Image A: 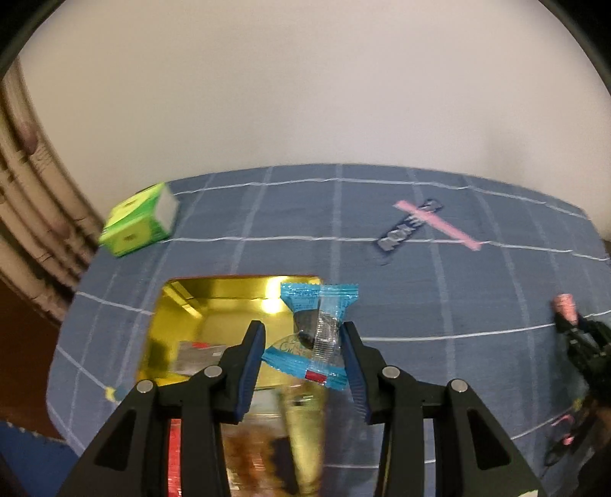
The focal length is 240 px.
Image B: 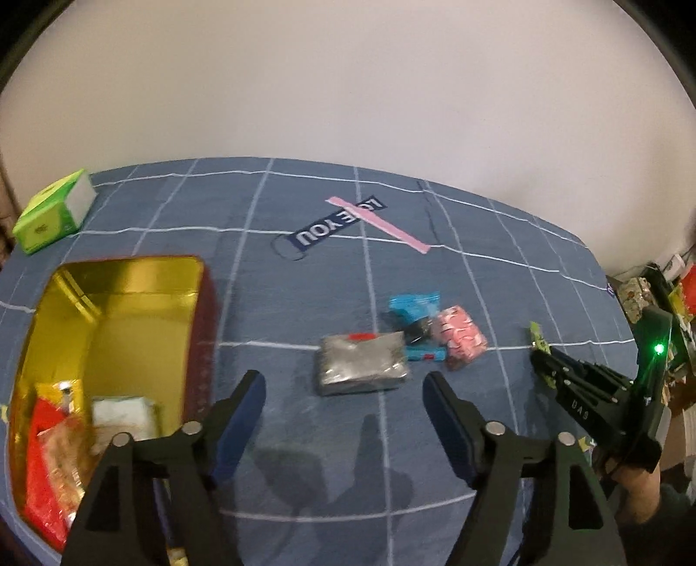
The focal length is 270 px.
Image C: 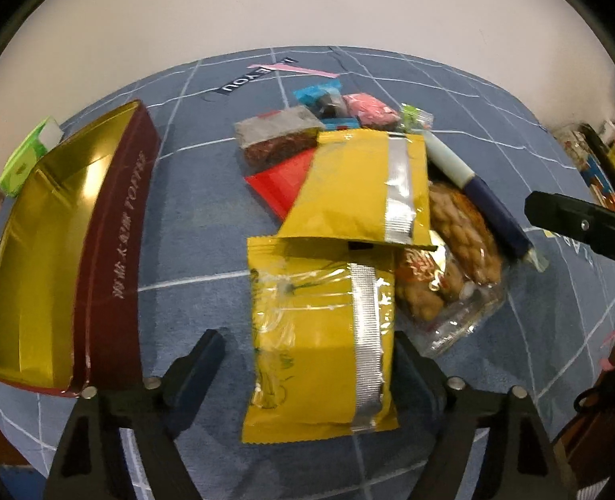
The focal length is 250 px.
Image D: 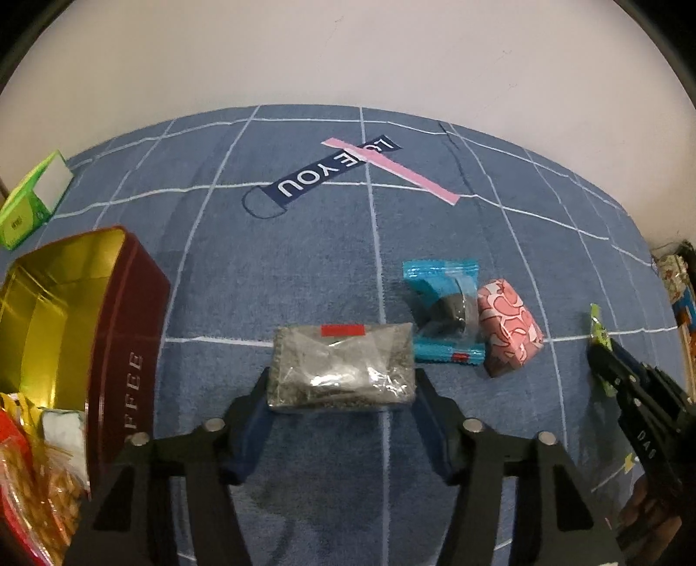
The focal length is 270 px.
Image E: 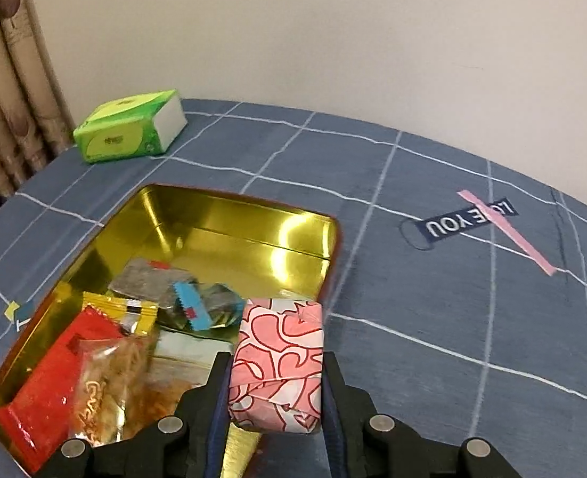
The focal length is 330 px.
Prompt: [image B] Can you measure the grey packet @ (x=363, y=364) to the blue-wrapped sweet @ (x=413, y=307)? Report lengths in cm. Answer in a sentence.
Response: The segment joining the grey packet @ (x=363, y=364) and the blue-wrapped sweet @ (x=413, y=307) has a length of 6.5 cm.

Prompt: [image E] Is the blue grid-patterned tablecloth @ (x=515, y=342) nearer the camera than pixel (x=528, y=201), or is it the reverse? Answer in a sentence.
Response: Looking at the blue grid-patterned tablecloth @ (x=515, y=342) and pixel (x=528, y=201), the camera sits closer to the blue grid-patterned tablecloth @ (x=515, y=342).

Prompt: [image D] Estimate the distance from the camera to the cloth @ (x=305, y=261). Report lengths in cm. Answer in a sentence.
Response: The cloth @ (x=305, y=261) has a depth from the camera of 15.7 cm.

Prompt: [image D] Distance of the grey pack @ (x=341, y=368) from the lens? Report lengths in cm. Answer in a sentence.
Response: The photo places the grey pack @ (x=341, y=368) at a depth of 10.2 cm.

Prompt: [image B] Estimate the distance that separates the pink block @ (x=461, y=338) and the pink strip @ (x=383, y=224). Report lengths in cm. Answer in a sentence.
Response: The estimated distance from the pink strip @ (x=383, y=224) to the pink block @ (x=461, y=338) is 16.4 cm.

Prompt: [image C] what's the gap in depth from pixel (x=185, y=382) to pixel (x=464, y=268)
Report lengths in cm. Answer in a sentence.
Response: Behind pixel (x=185, y=382), at a greater camera distance, sits pixel (x=464, y=268), by 4.7 cm.

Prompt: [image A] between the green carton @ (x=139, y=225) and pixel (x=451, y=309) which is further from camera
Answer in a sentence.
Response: Ranking the green carton @ (x=139, y=225) and pixel (x=451, y=309) by depth, the farther comes out as the green carton @ (x=139, y=225).

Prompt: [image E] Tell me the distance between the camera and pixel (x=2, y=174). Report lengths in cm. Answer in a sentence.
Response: Pixel (x=2, y=174) appears at a camera distance of 60.0 cm.

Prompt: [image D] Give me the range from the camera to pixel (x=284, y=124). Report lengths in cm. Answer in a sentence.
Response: Looking through the camera, pixel (x=284, y=124) is about 23.7 cm away.

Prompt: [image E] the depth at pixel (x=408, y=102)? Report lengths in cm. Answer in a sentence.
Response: The z-distance from the camera to pixel (x=408, y=102) is 39.4 cm.

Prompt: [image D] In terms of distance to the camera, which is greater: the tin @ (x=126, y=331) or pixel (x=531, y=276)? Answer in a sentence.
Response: From the camera's viewpoint, the farther of the tin @ (x=126, y=331) and pixel (x=531, y=276) is pixel (x=531, y=276).

